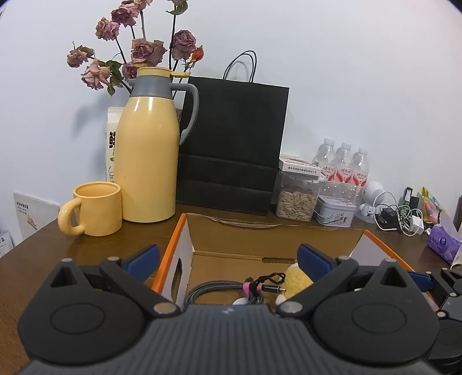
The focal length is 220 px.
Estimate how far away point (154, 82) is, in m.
0.359
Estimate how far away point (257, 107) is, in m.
0.481
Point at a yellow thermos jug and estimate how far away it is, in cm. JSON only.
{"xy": [148, 140], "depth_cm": 36.9}
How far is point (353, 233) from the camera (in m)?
0.341
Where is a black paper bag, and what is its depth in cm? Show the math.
Pixel: (228, 160)
Endpoints: (222, 209), (239, 81)
Size in pixels = √((239 − 222)² + (209 − 81)²) = 129 px
True size ≈ 32.1 cm
Distance from the camera = focal length × true size / size in pixels = 220 × 32.1 / 129 = 54.7 cm
